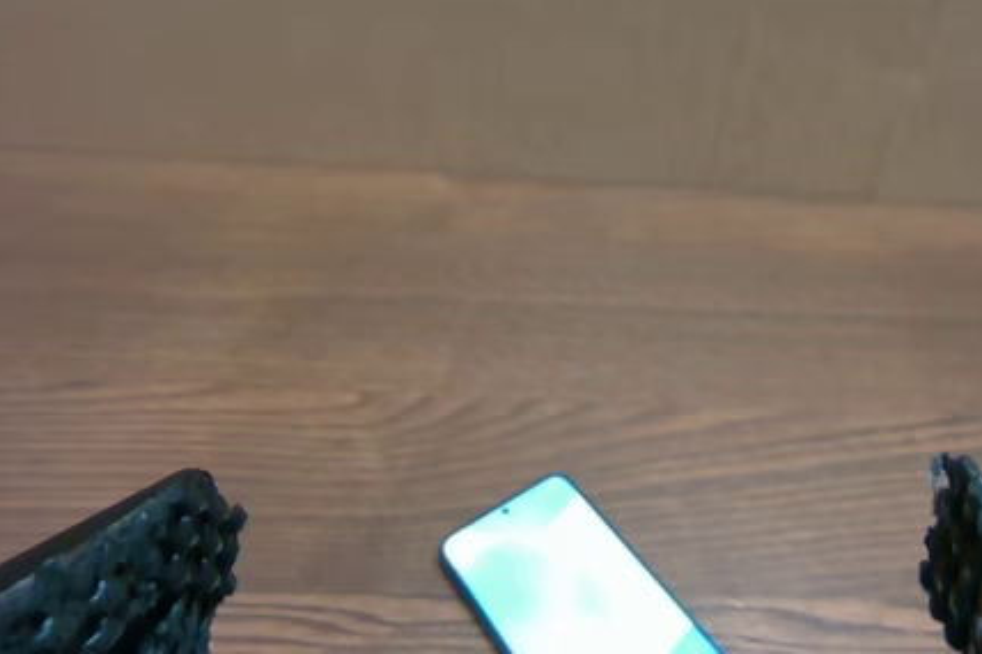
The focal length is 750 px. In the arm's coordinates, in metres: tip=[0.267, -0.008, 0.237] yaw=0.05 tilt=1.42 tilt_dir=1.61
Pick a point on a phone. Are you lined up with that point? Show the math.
Phone: at (556, 584)
Spot straight below the gripper: below the picture
Offset right in the picture ≈ 0.014 m
Offset up in the picture ≈ 0.129 m
Picture right, in the arm's axes = (cos(yaw), sin(yaw)) = (cos(0.05), sin(0.05)) = (0.999, 0.050)
Picture up, in the arm's axes = (-sin(yaw), cos(yaw)) = (-0.050, 0.999)
Move = offset right × picture right + offset up × picture up = 0.014 × (0.999, 0.050) + 0.129 × (-0.050, 0.999) = (0.008, 0.130) m
Goal = tip + move = (0.267, -0.008) + (0.008, 0.130) = (0.275, 0.122) m
Length of the move = √(0.008² + 0.130²) = 0.130 m
Lined up (within 0.02 m)? 0.130 ≥ 0.02, so no
